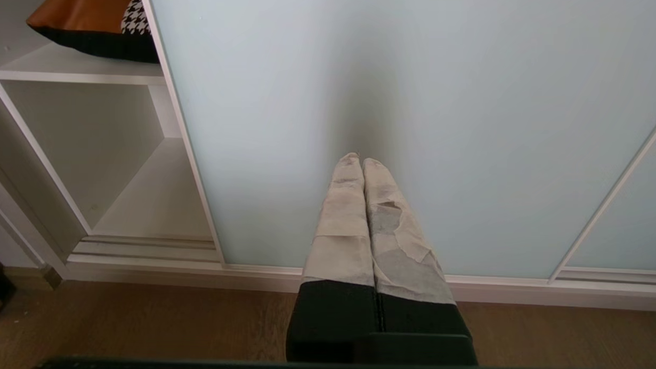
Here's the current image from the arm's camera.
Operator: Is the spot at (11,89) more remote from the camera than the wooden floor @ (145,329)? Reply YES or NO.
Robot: NO
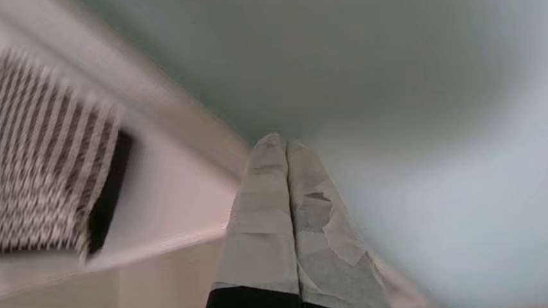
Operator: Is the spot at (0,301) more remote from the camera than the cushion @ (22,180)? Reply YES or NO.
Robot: YES
